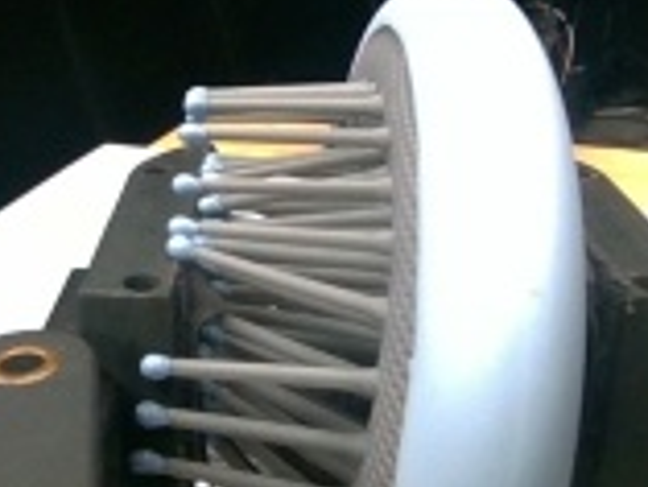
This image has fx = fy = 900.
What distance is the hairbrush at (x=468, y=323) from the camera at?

About 7 cm

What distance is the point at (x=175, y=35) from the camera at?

About 161 cm

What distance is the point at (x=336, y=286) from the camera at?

About 9 cm

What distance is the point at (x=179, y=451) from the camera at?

About 8 cm

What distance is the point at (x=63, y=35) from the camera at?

About 145 cm

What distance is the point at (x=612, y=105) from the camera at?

About 197 cm

